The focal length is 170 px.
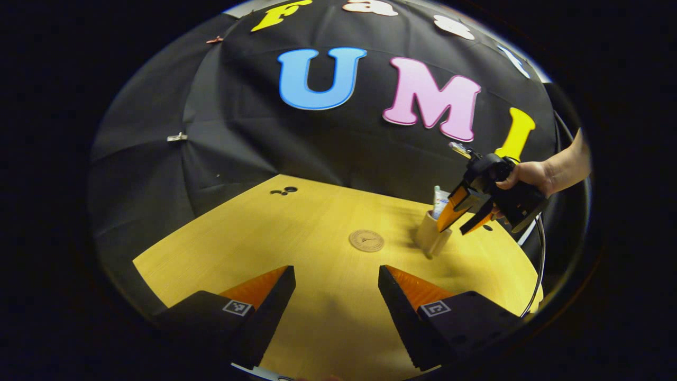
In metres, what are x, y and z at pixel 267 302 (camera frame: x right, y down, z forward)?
(-0.045, 0.079, 0.080)

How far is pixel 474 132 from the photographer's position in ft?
1.463

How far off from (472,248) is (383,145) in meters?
0.509

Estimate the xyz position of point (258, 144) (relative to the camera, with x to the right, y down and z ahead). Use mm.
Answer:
(-341, -246, 648)

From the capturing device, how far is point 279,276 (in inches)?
4.75

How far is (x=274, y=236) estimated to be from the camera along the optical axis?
0.365 meters

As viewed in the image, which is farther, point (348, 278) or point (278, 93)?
point (278, 93)

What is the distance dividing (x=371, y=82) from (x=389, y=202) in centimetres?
51.2

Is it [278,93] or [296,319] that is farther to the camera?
[278,93]

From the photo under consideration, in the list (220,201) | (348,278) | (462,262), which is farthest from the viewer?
(220,201)

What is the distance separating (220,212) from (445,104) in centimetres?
83.1

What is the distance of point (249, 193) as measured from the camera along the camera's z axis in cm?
55.2

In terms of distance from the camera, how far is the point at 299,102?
20.48 inches

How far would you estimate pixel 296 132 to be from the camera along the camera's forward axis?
61.6 cm

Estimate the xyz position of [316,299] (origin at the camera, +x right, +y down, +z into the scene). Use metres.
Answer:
(-0.035, 0.194, 0.226)

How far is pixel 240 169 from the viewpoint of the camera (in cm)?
67.5

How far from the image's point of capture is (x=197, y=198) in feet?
1.822

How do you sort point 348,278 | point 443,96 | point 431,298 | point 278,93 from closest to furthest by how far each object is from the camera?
point 431,298, point 348,278, point 443,96, point 278,93

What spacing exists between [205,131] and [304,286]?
0.751m

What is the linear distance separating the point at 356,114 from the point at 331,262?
0.523m

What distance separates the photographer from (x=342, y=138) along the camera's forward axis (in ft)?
1.977

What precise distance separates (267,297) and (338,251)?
0.911ft

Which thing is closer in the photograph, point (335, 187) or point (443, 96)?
point (443, 96)
